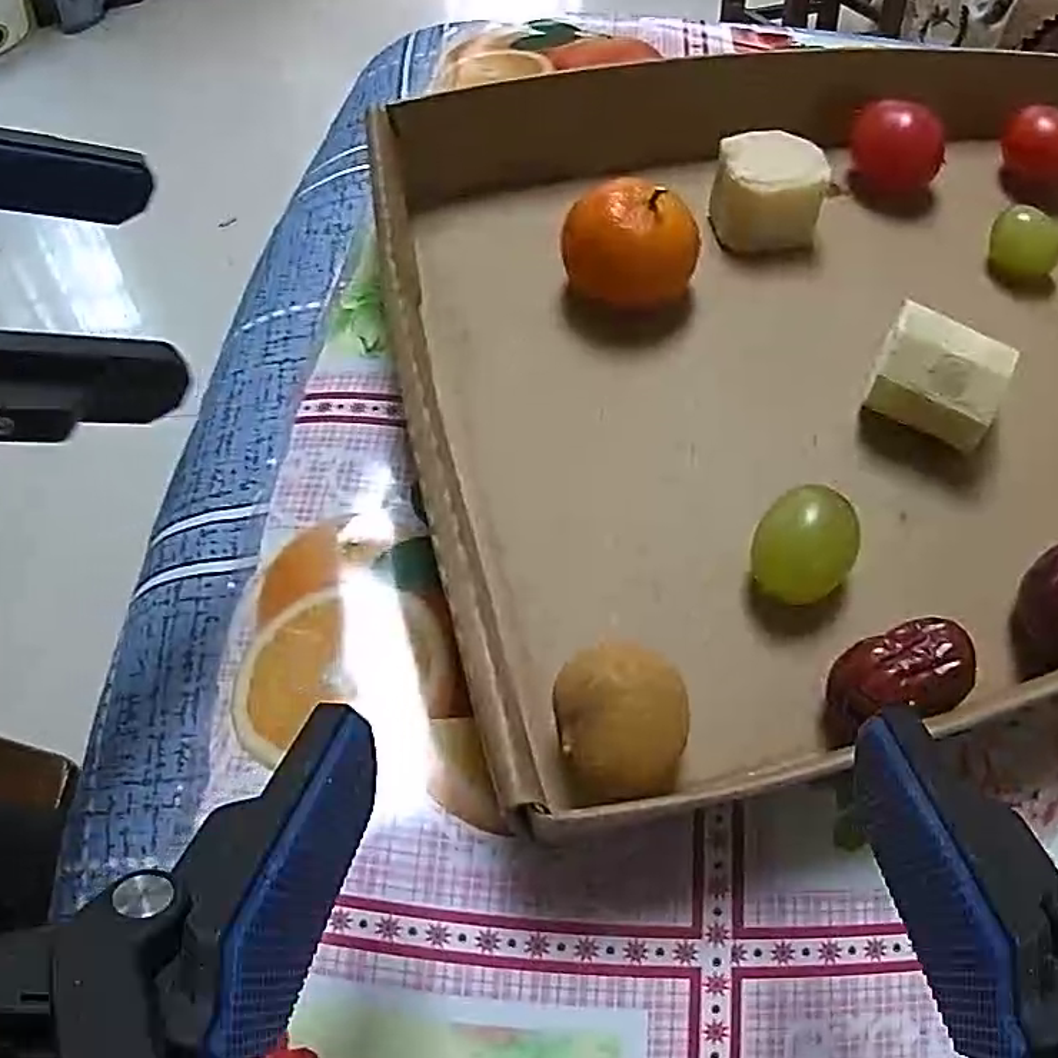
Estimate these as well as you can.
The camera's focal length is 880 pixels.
**If this image were a map with north pointing up, which of the dark glossy oval date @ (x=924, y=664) or the orange @ (x=629, y=238) would lie further north?
A: the dark glossy oval date B: the orange**
B

**If the image were flipped so that up becomes down, which side of the orange @ (x=629, y=238) would the dark glossy oval date be on, right or left?
A: left B: right**
B

**On a centred gripper, which side is a bumper pad against the dark glossy oval date least needed, right or left?
A: left B: right**
A

